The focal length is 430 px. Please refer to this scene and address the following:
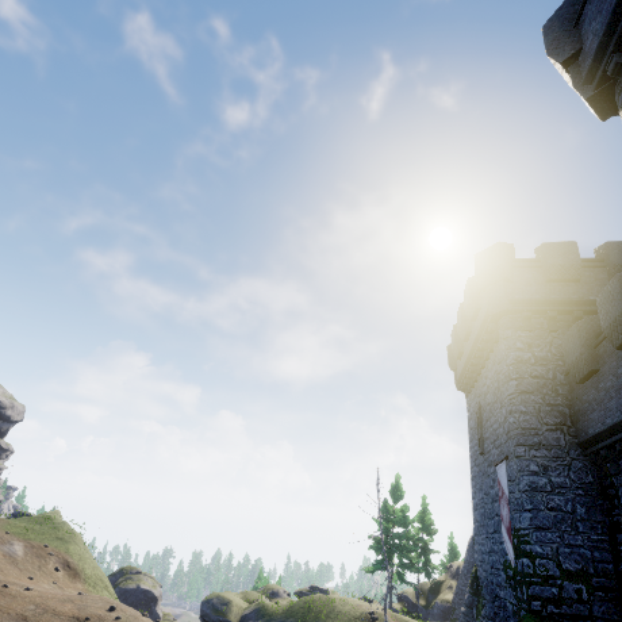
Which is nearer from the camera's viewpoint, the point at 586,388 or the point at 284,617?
the point at 586,388

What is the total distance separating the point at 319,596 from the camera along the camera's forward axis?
2642 cm

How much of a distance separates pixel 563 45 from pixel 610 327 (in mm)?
7701

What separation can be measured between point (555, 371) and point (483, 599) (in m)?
11.4

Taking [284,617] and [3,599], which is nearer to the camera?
[3,599]

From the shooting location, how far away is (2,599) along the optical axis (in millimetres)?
13253

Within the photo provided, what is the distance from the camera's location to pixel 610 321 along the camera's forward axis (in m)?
12.4

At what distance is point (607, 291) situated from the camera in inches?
500

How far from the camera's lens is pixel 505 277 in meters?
18.3

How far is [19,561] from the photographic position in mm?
18192

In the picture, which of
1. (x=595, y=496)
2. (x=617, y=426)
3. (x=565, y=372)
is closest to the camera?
(x=617, y=426)

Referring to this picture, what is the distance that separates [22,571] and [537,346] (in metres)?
23.0

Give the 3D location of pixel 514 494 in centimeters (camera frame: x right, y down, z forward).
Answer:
(770, 695, 1544)

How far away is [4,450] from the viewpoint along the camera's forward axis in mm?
79668

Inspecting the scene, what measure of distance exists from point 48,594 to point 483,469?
61.6ft

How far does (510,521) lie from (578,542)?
7.66ft

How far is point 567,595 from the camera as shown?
13.1m

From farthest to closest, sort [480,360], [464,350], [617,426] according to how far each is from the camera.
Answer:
[464,350] → [480,360] → [617,426]

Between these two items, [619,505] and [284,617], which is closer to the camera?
[619,505]

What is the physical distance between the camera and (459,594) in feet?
119

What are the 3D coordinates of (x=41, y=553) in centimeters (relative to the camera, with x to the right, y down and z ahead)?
(-1227, 1122, 1965)

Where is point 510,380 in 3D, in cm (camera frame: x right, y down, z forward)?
(815, 290, 1701)

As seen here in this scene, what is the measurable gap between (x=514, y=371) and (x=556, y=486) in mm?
4526
